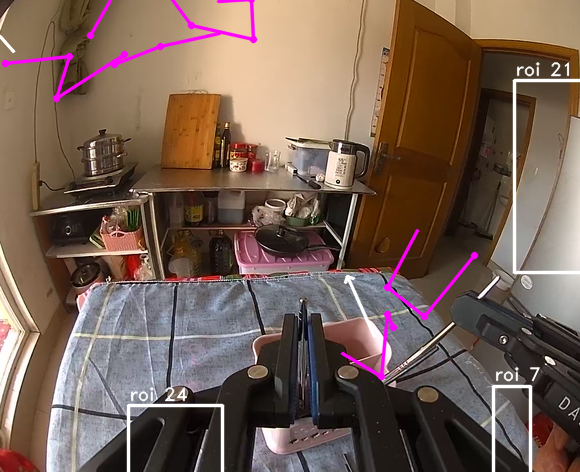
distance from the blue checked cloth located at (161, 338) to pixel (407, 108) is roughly 1507 millimeters
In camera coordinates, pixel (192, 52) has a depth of 1123 millimeters.
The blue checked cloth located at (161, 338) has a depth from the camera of 383 millimeters.
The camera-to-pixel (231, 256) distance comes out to 1587 millimeters.
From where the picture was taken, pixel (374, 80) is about 1450 millimeters away.
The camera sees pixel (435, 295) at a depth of 1745 millimeters.
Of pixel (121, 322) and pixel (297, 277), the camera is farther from pixel (297, 277).
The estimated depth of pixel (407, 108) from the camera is 1220 millimeters.
